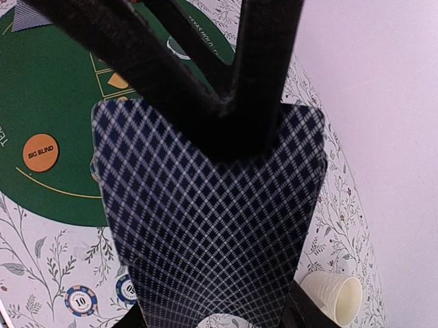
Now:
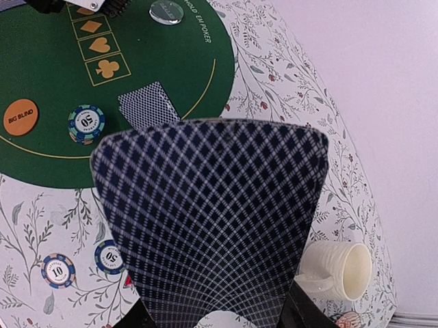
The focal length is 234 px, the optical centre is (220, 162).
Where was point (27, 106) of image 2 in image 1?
[47, 142]
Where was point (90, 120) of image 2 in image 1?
hidden
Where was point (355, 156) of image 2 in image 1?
[353, 190]
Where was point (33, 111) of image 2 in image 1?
[53, 147]
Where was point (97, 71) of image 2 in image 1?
hidden
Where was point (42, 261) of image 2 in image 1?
[66, 292]
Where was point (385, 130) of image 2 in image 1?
[384, 168]
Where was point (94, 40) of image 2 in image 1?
[112, 74]
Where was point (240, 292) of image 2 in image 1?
on the gripper
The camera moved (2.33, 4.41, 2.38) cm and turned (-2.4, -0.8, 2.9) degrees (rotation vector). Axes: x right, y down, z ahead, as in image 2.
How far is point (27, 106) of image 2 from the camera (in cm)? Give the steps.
In image 1: (47, 142)
Lens distortion: too large to triangulate
Depth by eye ≈ 21.2 cm
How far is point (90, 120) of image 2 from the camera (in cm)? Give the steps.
In image 1: hidden, so can't triangulate
Depth by eye ≈ 22.2 cm
